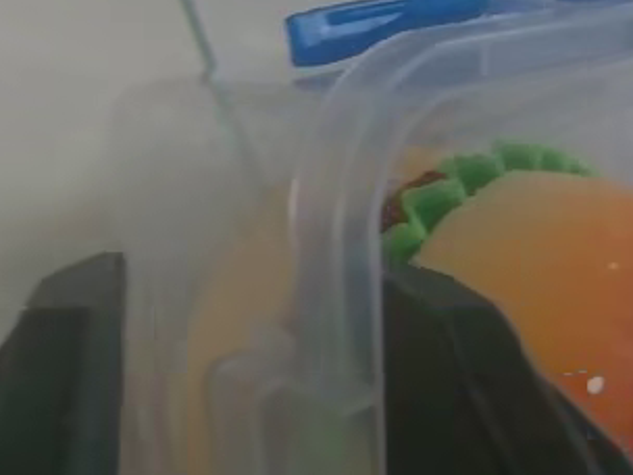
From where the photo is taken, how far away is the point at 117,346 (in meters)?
0.07

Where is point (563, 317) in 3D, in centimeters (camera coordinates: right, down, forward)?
(2.9, 0.9, 10.2)

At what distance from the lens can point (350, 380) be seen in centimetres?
8.2

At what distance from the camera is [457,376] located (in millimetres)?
73

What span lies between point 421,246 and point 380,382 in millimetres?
29

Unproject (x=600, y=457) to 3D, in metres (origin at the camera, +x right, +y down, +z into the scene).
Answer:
(0.022, 0.017, 0.069)

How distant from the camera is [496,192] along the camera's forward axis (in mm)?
116

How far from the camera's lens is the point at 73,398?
0.07 meters

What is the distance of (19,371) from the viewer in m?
0.07

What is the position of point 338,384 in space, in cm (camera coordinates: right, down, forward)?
(0.2, 1.4, 8.3)

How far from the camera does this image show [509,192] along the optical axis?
116 millimetres

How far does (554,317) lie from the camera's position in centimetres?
10.2

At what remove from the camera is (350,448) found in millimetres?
84
